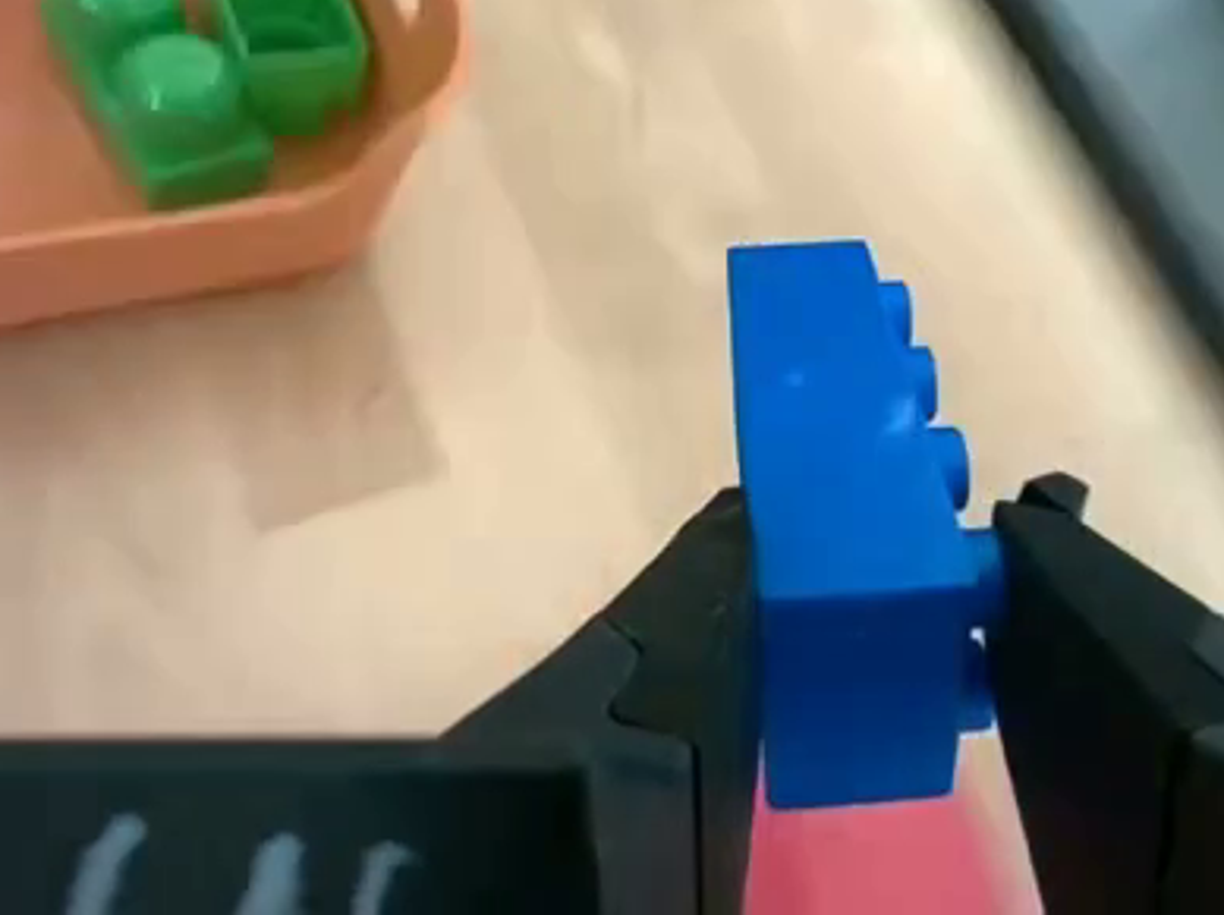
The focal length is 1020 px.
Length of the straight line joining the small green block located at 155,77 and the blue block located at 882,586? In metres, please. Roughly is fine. 0.23
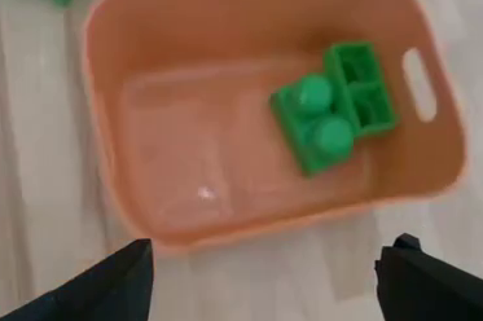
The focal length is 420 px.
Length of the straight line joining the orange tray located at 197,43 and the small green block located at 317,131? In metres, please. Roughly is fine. 0.10
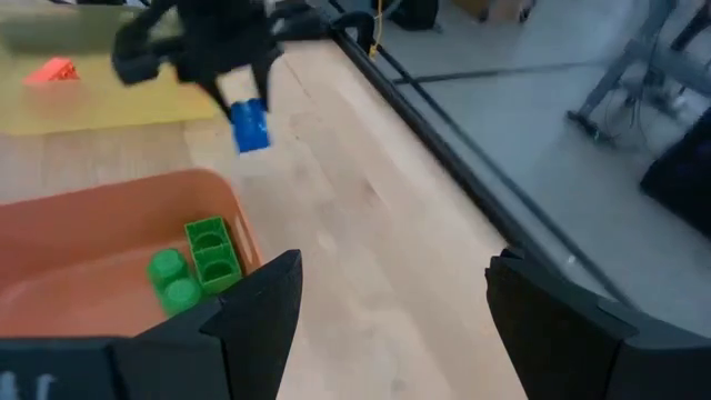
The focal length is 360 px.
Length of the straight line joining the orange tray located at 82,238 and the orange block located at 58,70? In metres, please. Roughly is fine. 0.25
